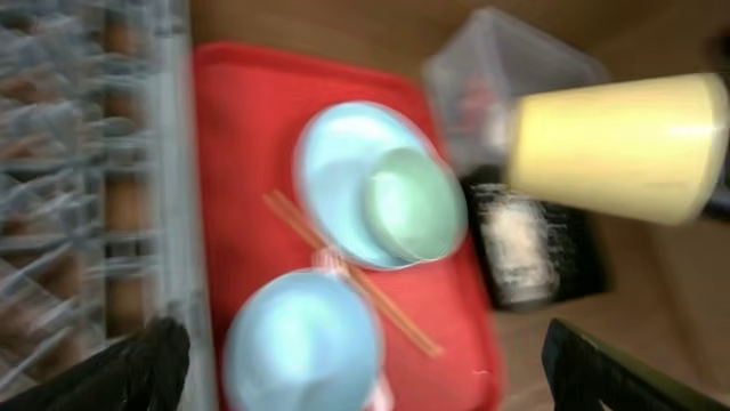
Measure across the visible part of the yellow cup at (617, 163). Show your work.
Actual span ≈ 6.7 cm
Endpoints: (617, 83), (617, 214)
Apparent span = 214 - 83 = 131 px
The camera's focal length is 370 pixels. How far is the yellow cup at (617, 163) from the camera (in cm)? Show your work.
Depth = focal length * actual span / apparent span = 370 * 6.7 / 131 = 18.9 cm
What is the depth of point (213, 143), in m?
0.324
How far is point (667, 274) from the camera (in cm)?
76.4
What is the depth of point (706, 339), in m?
0.723
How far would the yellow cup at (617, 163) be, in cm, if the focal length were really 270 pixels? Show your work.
Depth = focal length * actual span / apparent span = 270 * 6.7 / 131 = 13.8 cm
